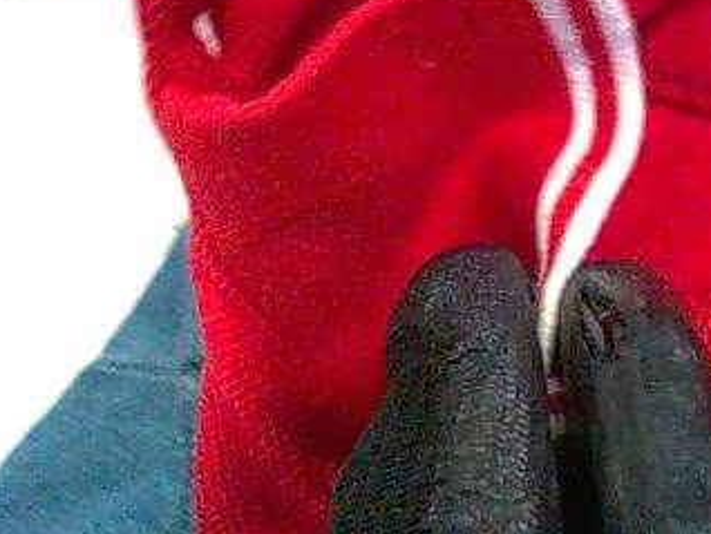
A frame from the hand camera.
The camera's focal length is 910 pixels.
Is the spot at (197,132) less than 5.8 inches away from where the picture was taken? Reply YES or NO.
YES
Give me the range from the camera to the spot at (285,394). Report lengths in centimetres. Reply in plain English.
From the viewpoint of this photo, the spot at (285,394) is 10.0 centimetres away.
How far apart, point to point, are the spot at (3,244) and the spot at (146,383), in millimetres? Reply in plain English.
The distance separating the spot at (3,244) and the spot at (146,383) is roughly 156 millimetres.
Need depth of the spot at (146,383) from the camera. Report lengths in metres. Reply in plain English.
Along the camera's viewing axis, the spot at (146,383) is 0.242 metres out.
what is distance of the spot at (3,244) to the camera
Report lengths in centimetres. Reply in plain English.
The camera is separated from the spot at (3,244) by 36.9 centimetres.
